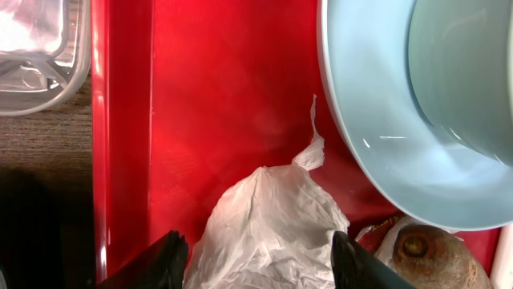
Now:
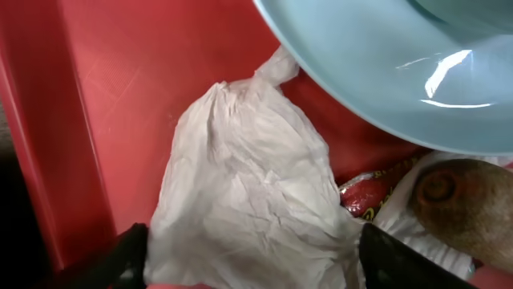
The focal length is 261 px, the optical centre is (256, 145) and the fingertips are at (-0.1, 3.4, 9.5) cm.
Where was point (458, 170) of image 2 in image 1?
[430, 236]
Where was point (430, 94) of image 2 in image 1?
[416, 173]
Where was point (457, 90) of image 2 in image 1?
[431, 172]
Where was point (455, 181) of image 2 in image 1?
[428, 244]
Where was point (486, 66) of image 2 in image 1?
[451, 161]
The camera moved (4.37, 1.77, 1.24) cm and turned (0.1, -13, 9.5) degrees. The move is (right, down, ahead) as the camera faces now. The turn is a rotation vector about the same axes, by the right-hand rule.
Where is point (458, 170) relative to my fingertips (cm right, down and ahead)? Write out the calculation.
Match in image 1: (430, 236)
Lens distortion: small
With the camera's turn undone = (430, 236) rotated by (-0.1, 13, -9.5) degrees = (550, 214)
Disparity in x = 550 − 458 = 92 px
Pixels from centre = 550 − 256 = 294 px
Depth = (focal length × move right − pixels from centre × move ahead) ÷ disparity = (261 × 4.37 − 294 × 1.24) ÷ 92 = (1140.57 − 364.56) ÷ 92 = 776.01 ÷ 92 = 8.4 cm
Right of the camera = (x − centre x) × depth ÷ focal length = (458 − 256) × 8.4 ÷ 261 = 6.5 cm
Down from the camera = (y − centre y) × depth ÷ focal length = (170 − 145) × 8.4 ÷ 261 = 0.8 cm
Offset = (right, down, depth) − fingertips = (6.5, 0.8, 8.4) − (-0.1, 3.4, 9.5) = (6.6, -2.6, -1.1) cm
Between the fingers? no
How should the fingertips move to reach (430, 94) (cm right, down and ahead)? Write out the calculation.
Match in image 1: (416, 173)
Lens distortion: small
With the camera's turn undone = (416, 173) rotated by (-0.1, 13, -9.5) degrees = (516, 141)
Disparity in x = 516 − 430 = 86 px
Pixels from centre = 516 − 256 = 260 px
Depth = (focal length × move right − pixels from centre × move ahead) ÷ disparity = (261 × 4.37 − 260 × 1.24) ÷ 86 = (1140.57 − 322.4) ÷ 86 = 818.17 ÷ 86 = 9.5 cm
Right of the camera = (x − centre x) × depth ÷ focal length = (430 − 256) × 9.5 ÷ 261 = 6.3 cm
Down from the camera = (y − centre y) × depth ÷ focal length = (94 − 145) × 9.5 ÷ 261 = -1.9 cm
Offset = (right, down, depth) − fingertips = (6.3, -1.9, 9.5) − (-0.1, 3.4, 9.5) = (6.4, -5.3, 0.0) cm
Between the fingers? no
